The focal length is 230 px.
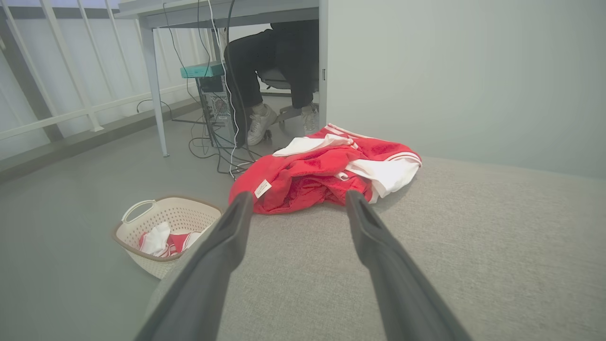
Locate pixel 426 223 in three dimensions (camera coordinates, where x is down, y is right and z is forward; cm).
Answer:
(7.5, 16.1, 30.0)

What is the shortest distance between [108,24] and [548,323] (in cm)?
218.2

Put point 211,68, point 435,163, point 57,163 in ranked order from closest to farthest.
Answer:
point 435,163, point 211,68, point 57,163

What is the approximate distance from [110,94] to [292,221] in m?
1.870

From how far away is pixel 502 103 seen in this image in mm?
610

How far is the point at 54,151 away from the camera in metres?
1.327

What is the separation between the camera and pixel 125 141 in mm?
1664

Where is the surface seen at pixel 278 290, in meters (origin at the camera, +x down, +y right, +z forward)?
(0.128, -0.024, 0.241)

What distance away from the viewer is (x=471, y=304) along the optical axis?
21.0 centimetres

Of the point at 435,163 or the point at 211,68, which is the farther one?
the point at 211,68

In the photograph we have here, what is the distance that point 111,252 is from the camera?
812 millimetres

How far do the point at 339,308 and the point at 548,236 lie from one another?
266 millimetres

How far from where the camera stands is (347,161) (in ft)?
1.069

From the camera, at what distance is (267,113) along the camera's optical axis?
145.0cm

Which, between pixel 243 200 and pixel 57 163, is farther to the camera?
pixel 57 163

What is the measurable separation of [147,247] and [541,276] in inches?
33.75

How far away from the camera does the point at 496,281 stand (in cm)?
22.5
